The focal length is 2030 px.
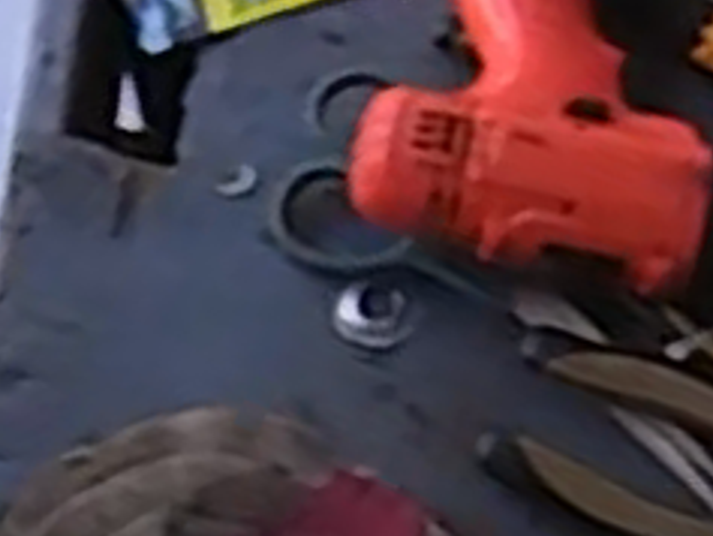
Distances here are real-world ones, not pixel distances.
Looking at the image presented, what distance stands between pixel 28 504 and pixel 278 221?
0.439 feet

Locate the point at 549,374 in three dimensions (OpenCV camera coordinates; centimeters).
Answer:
(6.5, 3.6, 68.4)

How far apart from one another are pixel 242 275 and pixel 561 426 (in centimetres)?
12.5

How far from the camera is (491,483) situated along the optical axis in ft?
2.22

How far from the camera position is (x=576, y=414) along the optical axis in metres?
0.68

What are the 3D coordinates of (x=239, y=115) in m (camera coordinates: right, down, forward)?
(-0.043, -0.056, 0.743)

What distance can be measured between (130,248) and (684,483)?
210mm

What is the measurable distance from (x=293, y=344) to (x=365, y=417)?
0.04 metres

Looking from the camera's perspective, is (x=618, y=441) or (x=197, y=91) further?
(x=197, y=91)

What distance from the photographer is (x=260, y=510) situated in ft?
2.19

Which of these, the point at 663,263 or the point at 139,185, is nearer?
the point at 663,263

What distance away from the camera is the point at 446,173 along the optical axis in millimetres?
655

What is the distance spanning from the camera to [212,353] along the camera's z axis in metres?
0.70

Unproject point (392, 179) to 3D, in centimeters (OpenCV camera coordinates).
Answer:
(1.2, -2.9, 66.4)

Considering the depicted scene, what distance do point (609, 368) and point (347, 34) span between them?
16.9 centimetres

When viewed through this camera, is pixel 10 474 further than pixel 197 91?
No

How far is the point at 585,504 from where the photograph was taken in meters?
0.67

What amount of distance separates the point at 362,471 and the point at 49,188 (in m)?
0.16

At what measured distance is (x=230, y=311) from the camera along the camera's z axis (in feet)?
2.32

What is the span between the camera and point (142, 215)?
0.73 m

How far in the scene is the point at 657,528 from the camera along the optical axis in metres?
0.66
